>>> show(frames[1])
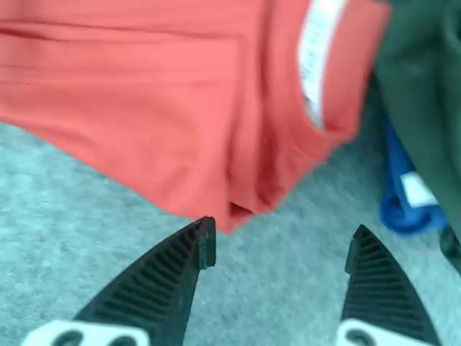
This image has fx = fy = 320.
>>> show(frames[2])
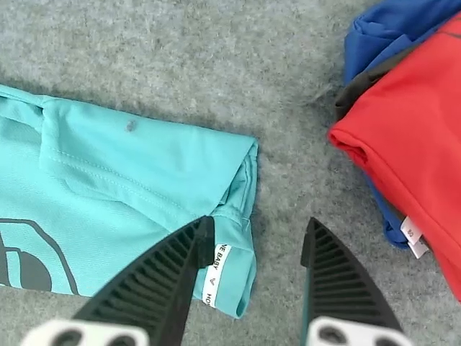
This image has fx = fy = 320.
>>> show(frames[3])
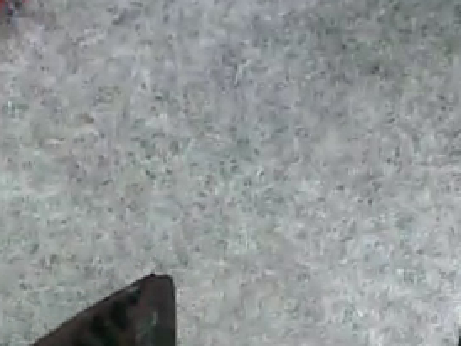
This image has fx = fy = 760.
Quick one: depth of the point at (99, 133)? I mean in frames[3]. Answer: 197 mm
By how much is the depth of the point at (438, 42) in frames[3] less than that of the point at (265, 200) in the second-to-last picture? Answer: 38 mm
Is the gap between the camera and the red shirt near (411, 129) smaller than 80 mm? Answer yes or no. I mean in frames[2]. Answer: no
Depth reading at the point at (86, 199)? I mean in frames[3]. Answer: 200 mm
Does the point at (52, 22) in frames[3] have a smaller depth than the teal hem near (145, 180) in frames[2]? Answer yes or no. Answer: yes
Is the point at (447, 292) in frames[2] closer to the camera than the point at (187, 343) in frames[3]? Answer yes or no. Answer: no
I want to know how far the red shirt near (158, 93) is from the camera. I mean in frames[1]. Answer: 155 mm
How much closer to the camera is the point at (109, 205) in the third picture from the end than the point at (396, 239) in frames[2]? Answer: 60 mm
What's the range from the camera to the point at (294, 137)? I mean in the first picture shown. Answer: 158 mm
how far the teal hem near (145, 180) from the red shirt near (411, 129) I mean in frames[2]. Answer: 166 mm
